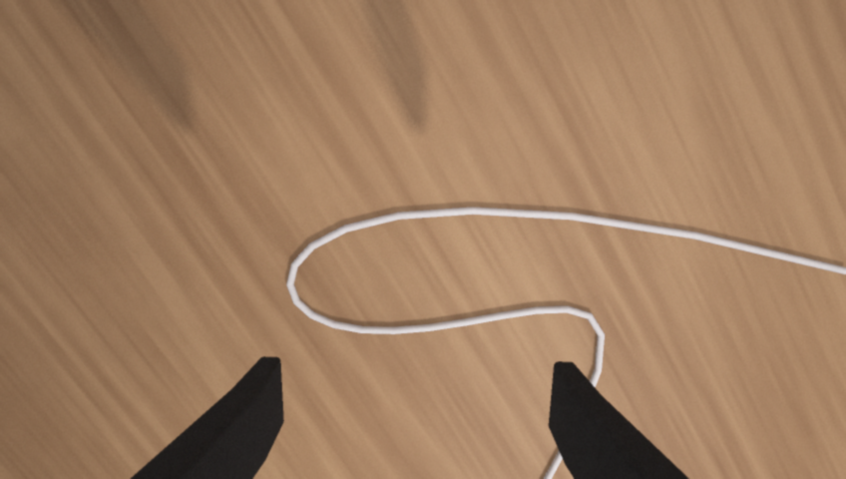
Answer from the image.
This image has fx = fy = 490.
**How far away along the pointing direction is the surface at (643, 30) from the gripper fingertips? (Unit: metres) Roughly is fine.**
0.09 m

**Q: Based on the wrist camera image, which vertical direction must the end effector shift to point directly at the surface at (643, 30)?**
Up

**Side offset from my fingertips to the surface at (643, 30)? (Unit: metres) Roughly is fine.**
0.09 m right

